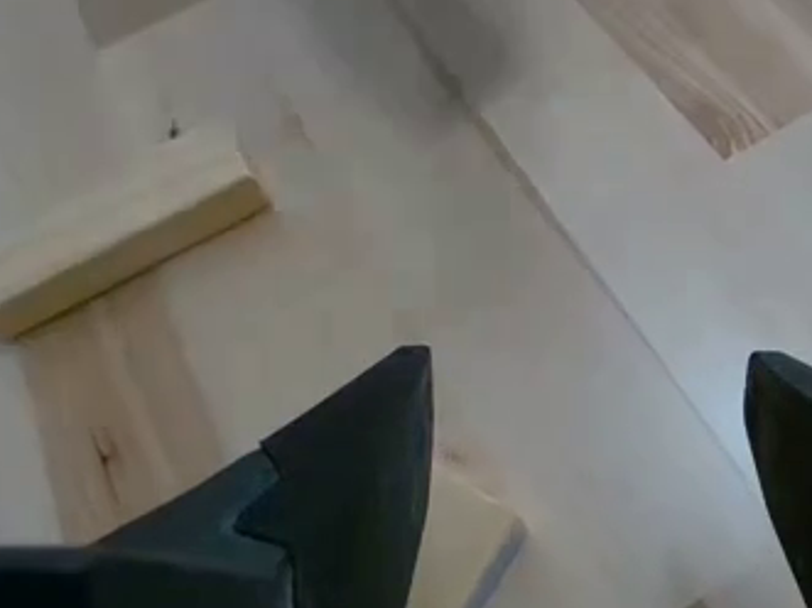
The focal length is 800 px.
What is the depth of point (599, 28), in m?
0.227
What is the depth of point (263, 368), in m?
0.188
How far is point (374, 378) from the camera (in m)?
0.095
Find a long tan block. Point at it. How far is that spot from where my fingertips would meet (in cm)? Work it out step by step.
Where the fingertips would meet: pixel (600, 380), depth ≈ 10.9 cm
Long tan block: pixel (121, 229), depth ≈ 19.5 cm
Ahead = object depth - fingertip depth = 19.5 - 10.9 = 8.6 cm
Right of the fingertips ≈ -11.0 cm
Down from the fingertips ≈ -2.3 cm
Total distance = √(ahead² + right² + down²) = √(8.6² + (-11.0)² + (-2.3)²) = 14.2 cm
